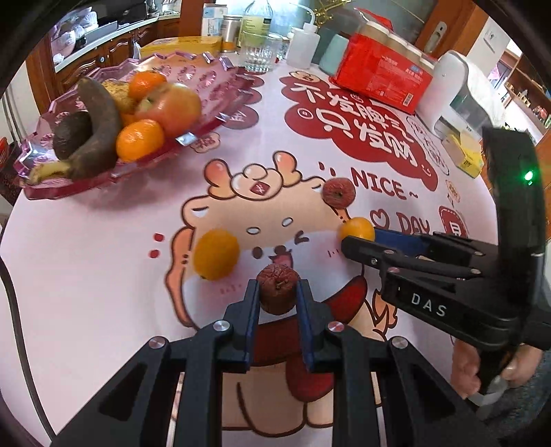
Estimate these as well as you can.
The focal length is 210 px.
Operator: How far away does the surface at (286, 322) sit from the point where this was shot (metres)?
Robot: Somewhere near 0.149 m.
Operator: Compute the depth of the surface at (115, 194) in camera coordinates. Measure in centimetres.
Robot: Somewhere near 16.0 cm.
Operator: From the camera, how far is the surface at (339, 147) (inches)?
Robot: The depth is 10.3 in.
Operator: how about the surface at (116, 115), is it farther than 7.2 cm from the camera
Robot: Yes
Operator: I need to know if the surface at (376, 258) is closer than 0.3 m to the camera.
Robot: Yes
